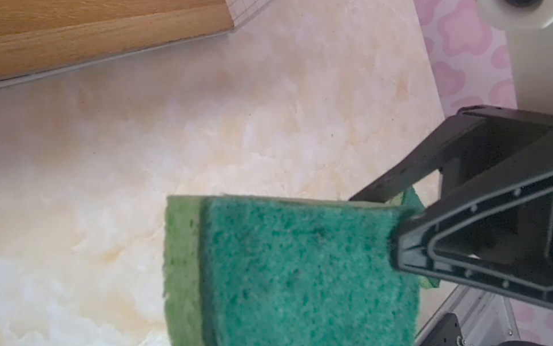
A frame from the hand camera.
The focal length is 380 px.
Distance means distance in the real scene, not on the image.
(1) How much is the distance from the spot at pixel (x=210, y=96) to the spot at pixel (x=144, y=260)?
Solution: 143 mm
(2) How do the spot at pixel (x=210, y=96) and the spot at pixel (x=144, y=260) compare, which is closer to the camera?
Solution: The spot at pixel (x=144, y=260)
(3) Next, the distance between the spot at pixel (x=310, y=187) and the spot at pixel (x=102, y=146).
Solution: 222 mm
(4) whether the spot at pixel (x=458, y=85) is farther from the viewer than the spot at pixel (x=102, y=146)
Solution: Yes
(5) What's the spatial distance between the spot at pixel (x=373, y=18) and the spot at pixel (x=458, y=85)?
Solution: 236 mm
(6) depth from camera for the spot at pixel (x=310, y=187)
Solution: 413 mm
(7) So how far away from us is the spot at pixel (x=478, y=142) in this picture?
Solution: 192 mm
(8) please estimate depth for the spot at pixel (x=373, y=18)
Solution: 565 mm
